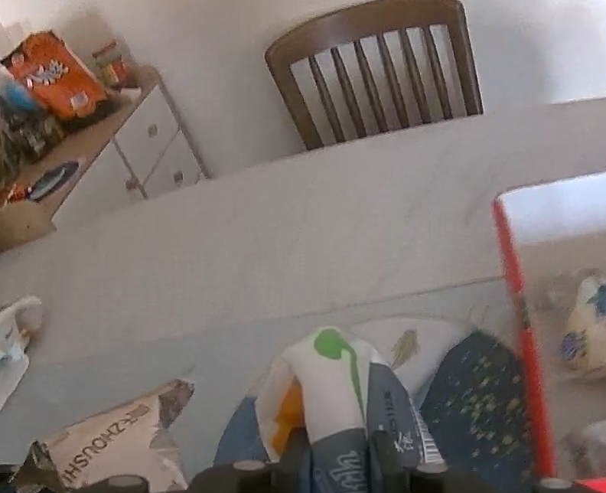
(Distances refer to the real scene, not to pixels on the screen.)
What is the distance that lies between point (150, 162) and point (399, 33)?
624 millimetres

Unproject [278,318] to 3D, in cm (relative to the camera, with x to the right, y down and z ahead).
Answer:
(-2.2, 6.4, 50.8)

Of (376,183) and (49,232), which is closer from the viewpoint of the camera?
(376,183)

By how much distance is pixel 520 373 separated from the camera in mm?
369

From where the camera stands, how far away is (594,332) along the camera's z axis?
31.5 centimetres

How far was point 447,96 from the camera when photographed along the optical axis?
1255 millimetres

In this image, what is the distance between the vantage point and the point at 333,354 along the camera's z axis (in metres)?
0.137

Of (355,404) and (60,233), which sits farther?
(60,233)

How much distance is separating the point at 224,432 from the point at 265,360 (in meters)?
0.074

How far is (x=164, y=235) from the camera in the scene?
716 mm

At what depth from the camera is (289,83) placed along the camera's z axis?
1.266 metres

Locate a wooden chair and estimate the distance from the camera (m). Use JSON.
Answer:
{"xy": [376, 68], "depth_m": 1.274}

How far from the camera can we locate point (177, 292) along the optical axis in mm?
601

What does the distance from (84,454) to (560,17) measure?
131.9 cm

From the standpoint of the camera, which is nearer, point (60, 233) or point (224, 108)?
point (60, 233)

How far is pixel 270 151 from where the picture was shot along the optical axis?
1.470 m

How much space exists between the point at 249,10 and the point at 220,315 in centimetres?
93.0

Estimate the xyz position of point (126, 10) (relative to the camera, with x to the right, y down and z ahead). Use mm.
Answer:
(-430, -579, 1256)
